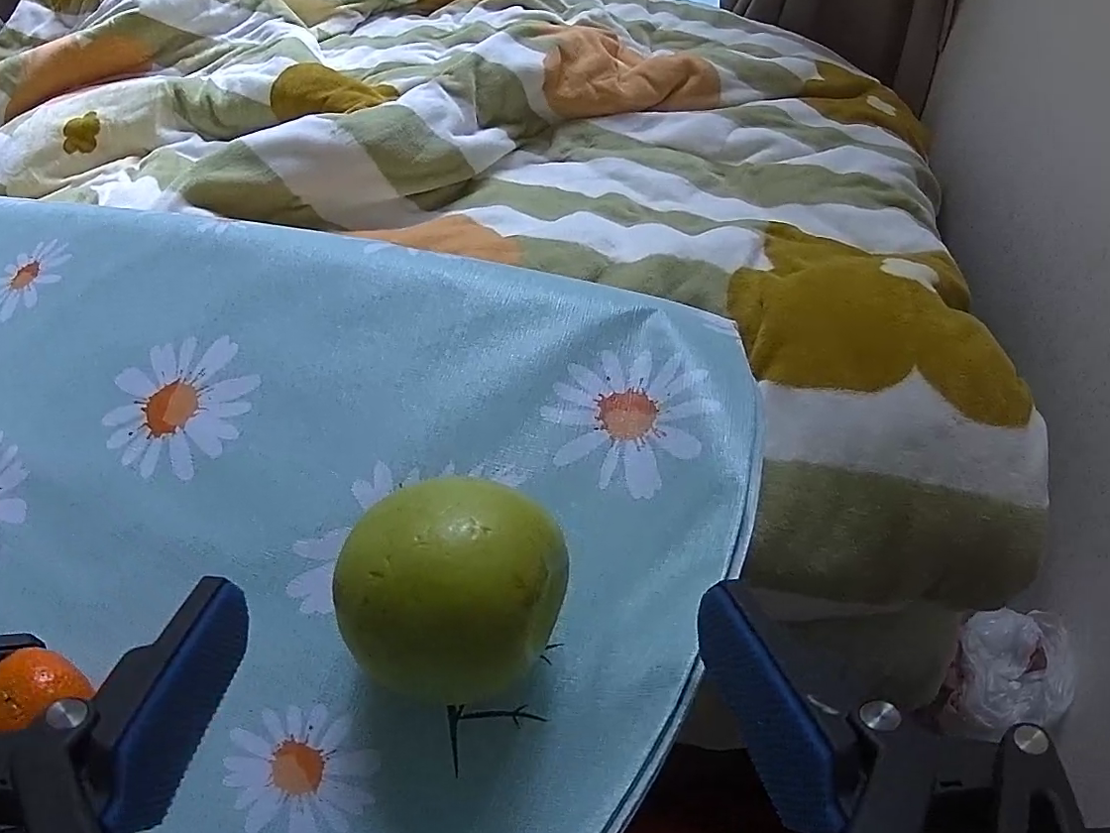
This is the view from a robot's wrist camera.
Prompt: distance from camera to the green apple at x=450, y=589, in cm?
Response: About 11.1 centimeters.

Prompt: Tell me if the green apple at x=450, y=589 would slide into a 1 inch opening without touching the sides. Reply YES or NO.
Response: NO.

